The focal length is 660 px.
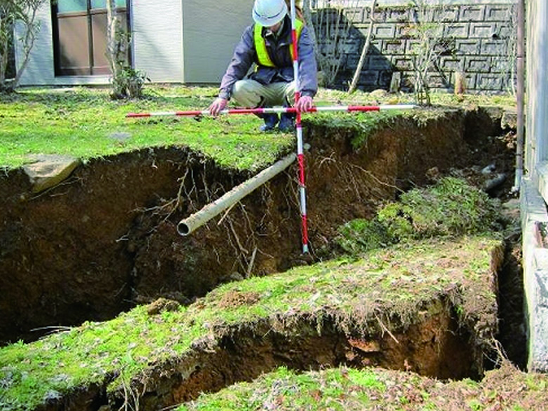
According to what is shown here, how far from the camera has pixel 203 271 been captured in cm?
500

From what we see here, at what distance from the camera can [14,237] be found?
4661 mm

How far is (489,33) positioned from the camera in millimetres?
11607

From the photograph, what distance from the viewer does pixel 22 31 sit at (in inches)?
504

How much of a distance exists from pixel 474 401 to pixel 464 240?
8.67 feet

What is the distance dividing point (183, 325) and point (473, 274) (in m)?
2.10

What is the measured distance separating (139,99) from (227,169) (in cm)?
420

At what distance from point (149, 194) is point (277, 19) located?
189cm

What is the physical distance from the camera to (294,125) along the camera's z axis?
248 inches

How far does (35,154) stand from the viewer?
16.9 feet

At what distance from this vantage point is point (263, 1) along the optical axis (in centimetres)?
566

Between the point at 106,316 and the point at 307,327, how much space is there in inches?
70.3

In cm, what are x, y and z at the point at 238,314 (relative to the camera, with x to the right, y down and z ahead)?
(-21, 65, 397)

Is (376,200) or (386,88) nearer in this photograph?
(376,200)

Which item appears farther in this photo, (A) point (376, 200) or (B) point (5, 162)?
(A) point (376, 200)

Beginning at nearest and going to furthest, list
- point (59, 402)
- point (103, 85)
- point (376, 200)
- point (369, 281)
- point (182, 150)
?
point (59, 402) → point (369, 281) → point (182, 150) → point (376, 200) → point (103, 85)

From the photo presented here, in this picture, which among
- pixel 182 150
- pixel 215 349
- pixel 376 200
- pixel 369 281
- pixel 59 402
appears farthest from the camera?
pixel 376 200

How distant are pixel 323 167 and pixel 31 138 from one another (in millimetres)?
2639

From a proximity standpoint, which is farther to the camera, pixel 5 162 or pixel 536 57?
pixel 536 57

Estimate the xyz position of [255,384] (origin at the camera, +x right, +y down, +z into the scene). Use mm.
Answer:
(-97, 918, 3406)

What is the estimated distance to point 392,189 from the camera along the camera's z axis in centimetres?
676

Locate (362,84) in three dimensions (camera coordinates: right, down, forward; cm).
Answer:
(170, -232, 1269)

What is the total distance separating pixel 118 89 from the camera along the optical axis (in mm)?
9165
